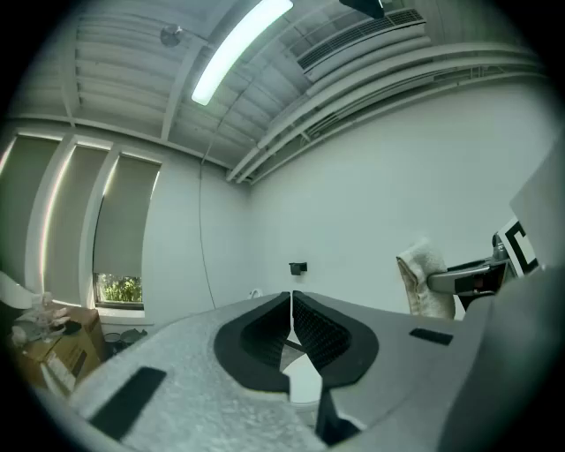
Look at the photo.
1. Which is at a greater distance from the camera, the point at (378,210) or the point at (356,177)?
the point at (356,177)
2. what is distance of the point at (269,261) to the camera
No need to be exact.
6 ft
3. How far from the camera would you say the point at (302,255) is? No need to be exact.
5 ft
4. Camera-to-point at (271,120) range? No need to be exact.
5 ft
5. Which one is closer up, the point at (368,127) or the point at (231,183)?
the point at (368,127)
